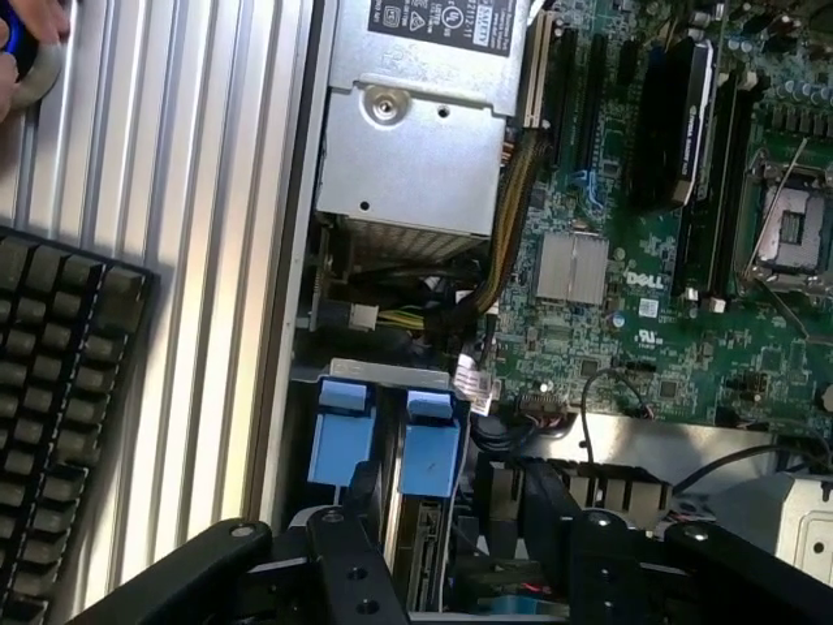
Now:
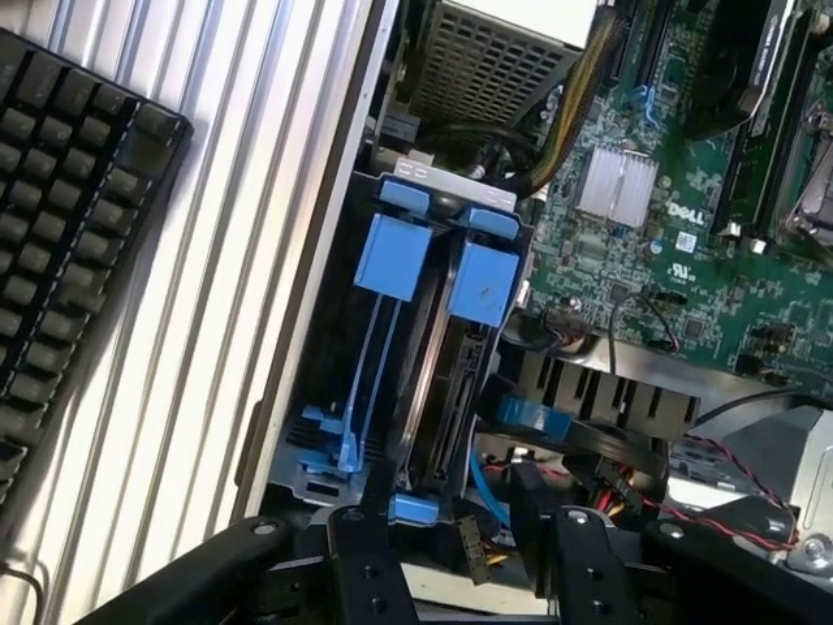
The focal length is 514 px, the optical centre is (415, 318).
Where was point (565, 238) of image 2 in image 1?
[529, 325]
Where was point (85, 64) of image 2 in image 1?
[50, 232]
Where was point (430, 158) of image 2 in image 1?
[374, 310]
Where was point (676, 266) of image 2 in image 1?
[642, 332]
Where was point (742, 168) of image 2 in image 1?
[693, 230]
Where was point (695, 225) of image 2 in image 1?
[655, 290]
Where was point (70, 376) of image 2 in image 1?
[79, 528]
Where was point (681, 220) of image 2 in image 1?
[641, 288]
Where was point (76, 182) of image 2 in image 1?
[56, 355]
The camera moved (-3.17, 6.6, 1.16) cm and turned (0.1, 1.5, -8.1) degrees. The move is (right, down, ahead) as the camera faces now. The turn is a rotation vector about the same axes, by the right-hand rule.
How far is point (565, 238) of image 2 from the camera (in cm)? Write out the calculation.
In image 1: (529, 325)
Lens distortion: small
With the camera's turn undone = (529, 325) rotated by (-0.1, -1.5, 8.1) degrees = (513, 341)
Disparity in y = 341 - 238 = 103 px
Pixels from centre = 341 - 318 = 23 px
Depth = (focal length * move down - pixels from centre * move ahead) / disparity = (514 * 6.6 - 23 * 1.16) / 103 = (3392.4 - 26.68) / 103 = 3365.72 / 103 = 32.7 cm
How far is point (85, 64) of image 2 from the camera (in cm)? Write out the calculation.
In image 1: (50, 232)
Lens distortion: small
With the camera's turn undone = (50, 232) rotated by (-0.1, -1.5, 8.1) degrees = (46, 179)
Disparity in y = 179 - 64 = 115 px
Pixels from centre = 179 - 318 = -139 px
Depth = (focal length * move down - pixels from centre * move ahead) / disparity = (514 * 6.6 - (-139) * 1.16) / 115 = (3392.4 - (-161.24)) / 115 = 3553.64 / 115 = 30.9 cm
